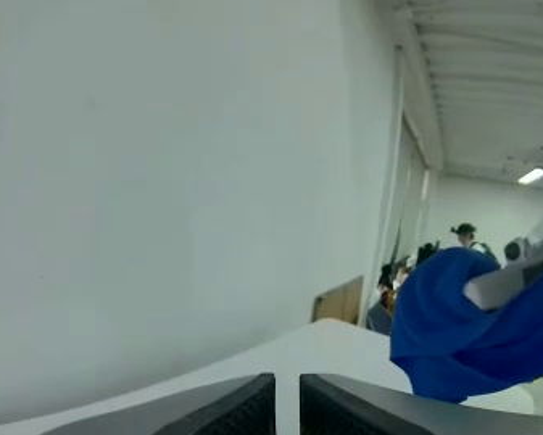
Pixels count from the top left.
### Give the depth of the spot at x=100, y=226 relative to the camera. Give it in cm. No need to be exact.
36 centimetres.

### From this vantage point, how far off is the spot at x=327, y=316? Give it in cm. No need to be exact.
106 centimetres.

### The spot at x=295, y=310: less than 40 centimetres from camera? Return a boolean.
False

